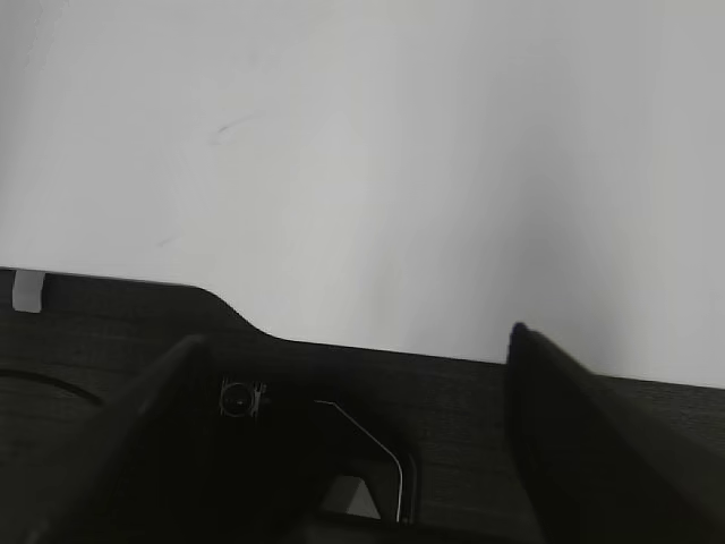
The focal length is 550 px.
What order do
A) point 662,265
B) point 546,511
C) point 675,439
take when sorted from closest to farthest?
point 675,439 → point 546,511 → point 662,265

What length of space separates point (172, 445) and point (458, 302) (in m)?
0.220

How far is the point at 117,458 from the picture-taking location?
76 millimetres

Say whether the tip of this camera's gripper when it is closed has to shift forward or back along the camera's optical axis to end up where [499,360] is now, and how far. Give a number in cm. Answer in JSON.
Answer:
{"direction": "forward", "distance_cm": 17.0}

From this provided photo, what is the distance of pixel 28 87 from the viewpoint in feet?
1.164

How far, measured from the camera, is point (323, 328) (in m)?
0.304

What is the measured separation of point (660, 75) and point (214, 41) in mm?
262

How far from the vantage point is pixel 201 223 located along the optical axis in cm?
32.4

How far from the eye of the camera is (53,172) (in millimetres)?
341

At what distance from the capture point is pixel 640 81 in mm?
313

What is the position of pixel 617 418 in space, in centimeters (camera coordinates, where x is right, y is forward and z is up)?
(3.8, 8.4, -2.5)

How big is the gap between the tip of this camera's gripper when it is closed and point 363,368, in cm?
19.6

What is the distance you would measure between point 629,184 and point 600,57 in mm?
76

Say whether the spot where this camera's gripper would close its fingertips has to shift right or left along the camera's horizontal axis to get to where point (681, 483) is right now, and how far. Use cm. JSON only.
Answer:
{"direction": "right", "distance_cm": 3.9}

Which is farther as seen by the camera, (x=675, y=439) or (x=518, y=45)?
(x=518, y=45)

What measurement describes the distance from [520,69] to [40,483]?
31.4 centimetres

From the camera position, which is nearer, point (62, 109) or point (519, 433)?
point (519, 433)

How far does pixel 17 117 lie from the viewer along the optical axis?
0.352 meters

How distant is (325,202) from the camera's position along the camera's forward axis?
31.8 cm

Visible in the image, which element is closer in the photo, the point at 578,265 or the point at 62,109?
the point at 578,265

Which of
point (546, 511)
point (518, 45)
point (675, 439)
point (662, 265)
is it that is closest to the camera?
point (675, 439)

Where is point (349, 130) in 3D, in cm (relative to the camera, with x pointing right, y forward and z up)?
(-0.9, 32.5, 7.1)

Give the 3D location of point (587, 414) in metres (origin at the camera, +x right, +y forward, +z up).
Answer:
(0.034, 0.086, -0.025)

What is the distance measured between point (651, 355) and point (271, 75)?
0.263m

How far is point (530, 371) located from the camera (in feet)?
0.343

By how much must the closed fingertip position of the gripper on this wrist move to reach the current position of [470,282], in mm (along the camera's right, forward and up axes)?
(58, 179, 9)

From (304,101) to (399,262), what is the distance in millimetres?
113
